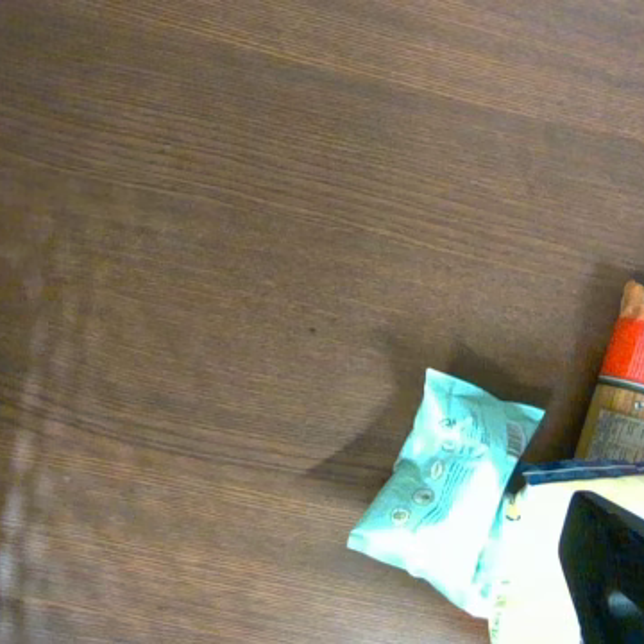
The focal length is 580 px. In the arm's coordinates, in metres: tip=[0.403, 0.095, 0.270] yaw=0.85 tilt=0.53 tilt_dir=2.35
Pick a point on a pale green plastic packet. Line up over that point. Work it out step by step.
Pale green plastic packet: pixel (423, 530)
Where the gripper would land: (259, 407)
Gap right in the picture ≈ 0.094 m
Gap up in the picture ≈ -0.066 m
Picture right, in the arm's axes = (cos(yaw), sin(yaw)) = (cos(0.85), sin(0.85)) = (0.660, 0.751)
Picture up, in the arm's axes = (-sin(yaw), cos(yaw)) = (-0.751, 0.660)
Move = gap right × picture right + gap up × picture up = 0.094 × (0.660, 0.751) + (-0.066) × (-0.751, 0.660) = (0.112, 0.027) m
Goal = tip + move = (0.403, 0.095) + (0.112, 0.027) = (0.515, 0.122) m
Length of the move = √(0.112² + 0.027²) = 0.115 m
Lined up before the move (within 0.02 m)? 0.115 ≥ 0.02, so no
